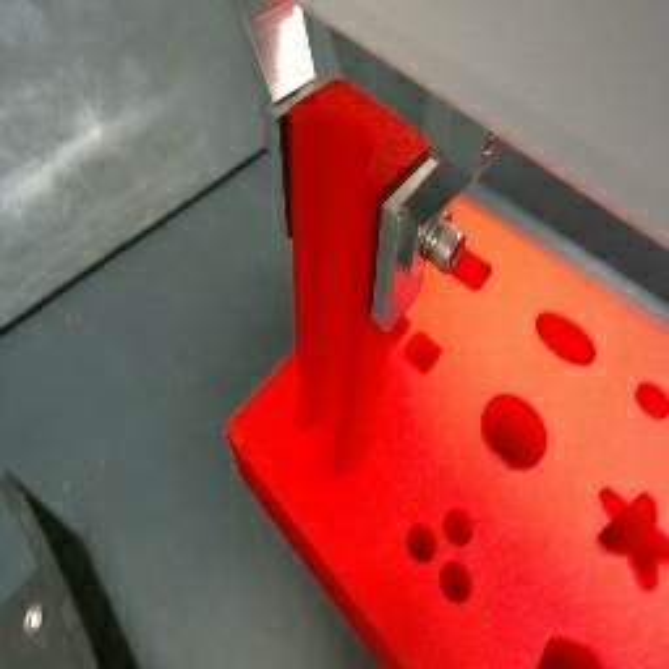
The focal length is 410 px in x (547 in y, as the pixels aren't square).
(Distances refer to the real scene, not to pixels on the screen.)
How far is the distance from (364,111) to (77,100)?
0.35 m

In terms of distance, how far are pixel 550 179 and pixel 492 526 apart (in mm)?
268

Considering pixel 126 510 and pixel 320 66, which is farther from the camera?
pixel 320 66

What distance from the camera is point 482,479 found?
0.22 metres

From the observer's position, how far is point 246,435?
0.758 feet

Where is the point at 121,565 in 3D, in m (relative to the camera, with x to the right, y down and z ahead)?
(-0.125, 0.106, 0.247)

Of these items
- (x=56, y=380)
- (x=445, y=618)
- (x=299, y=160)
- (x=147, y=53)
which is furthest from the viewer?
(x=147, y=53)

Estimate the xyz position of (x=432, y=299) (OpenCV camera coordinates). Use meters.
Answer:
(0.071, -0.018, 0.276)

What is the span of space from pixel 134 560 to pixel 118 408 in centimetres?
8.8

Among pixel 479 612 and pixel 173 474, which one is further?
pixel 173 474

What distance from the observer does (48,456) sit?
11.07 inches

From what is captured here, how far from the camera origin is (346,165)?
0.12 m

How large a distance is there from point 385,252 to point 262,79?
57mm

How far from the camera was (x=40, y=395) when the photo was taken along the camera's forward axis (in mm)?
305

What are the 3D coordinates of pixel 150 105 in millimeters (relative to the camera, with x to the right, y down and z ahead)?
(-169, -164, 387)

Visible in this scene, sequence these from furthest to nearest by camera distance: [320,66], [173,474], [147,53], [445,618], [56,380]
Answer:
1. [320,66]
2. [147,53]
3. [56,380]
4. [173,474]
5. [445,618]

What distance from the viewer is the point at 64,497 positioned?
0.877ft

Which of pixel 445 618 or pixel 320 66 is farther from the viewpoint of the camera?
pixel 320 66

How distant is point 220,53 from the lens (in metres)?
0.42

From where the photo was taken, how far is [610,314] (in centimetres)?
26.8

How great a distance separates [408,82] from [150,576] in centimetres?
41.6

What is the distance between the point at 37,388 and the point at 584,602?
366mm

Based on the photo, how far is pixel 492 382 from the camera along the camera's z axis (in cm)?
24.5
